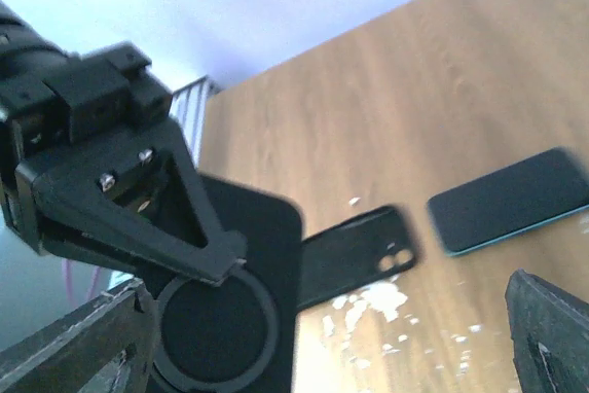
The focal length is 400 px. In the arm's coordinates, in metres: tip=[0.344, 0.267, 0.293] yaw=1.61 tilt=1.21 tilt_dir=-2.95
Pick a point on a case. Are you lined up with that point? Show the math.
Case: pixel (221, 325)
Going straight down, the gripper lands: below the picture
Error right in the picture ≈ -0.075 m
Error up in the picture ≈ 0.022 m
Picture right, in the arm's axes = (cos(yaw), sin(yaw)) = (cos(1.61), sin(1.61)) = (-0.039, 0.999)
Picture up, in the arm's axes = (-sin(yaw), cos(yaw)) = (-0.999, -0.039)
Move = error right × picture right + error up × picture up = -0.075 × (-0.039, 0.999) + 0.022 × (-0.999, -0.039) = (-0.019, -0.076) m
New position = tip + move = (0.344, 0.267) + (-0.019, -0.076) = (0.325, 0.191) m
Length of the move = √((-0.019)² + (-0.076)²) = 0.078 m
Lined up (within 0.02 m)? 0.078 ≥ 0.02, so no
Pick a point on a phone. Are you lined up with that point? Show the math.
Phone: pixel (512, 202)
Going straight down, the gripper lands: below the picture
Error right in the picture ≈ 0.074 m
Error up in the picture ≈ 0.182 m
Picture right, in the arm's axes = (cos(yaw), sin(yaw)) = (cos(1.61), sin(1.61)) = (-0.039, 0.999)
Picture up, in the arm's axes = (-sin(yaw), cos(yaw)) = (-0.999, -0.039)
Move = error right × picture right + error up × picture up = 0.074 × (-0.039, 0.999) + 0.182 × (-0.999, -0.039) = (-0.185, 0.067) m
New position = tip + move = (0.344, 0.267) + (-0.185, 0.067) = (0.159, 0.334) m
Length of the move = √((-0.185)² + 0.067²) = 0.197 m
Lined up (within 0.02 m)? 0.197 ≥ 0.02, so no
